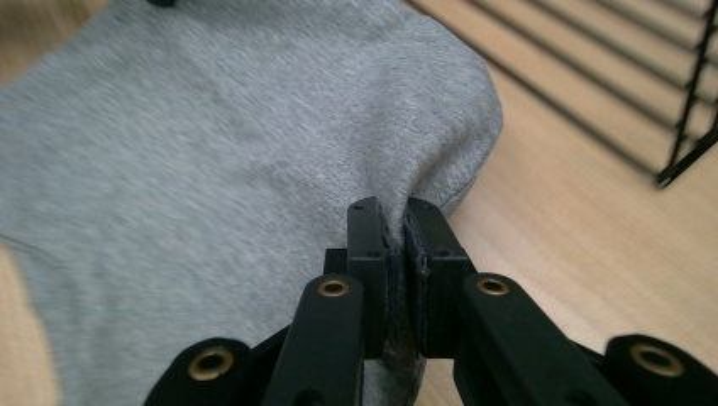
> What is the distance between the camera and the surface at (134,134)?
I'd estimate 7.3 in.
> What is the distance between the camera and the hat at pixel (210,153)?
I'd estimate 7.0 in.
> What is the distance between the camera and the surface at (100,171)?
I'd estimate 6.9 in.
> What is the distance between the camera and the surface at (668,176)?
I'd estimate 6.4 in.
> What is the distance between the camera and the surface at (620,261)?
I'd estimate 5.8 in.
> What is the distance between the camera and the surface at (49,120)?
I'd estimate 7.5 in.
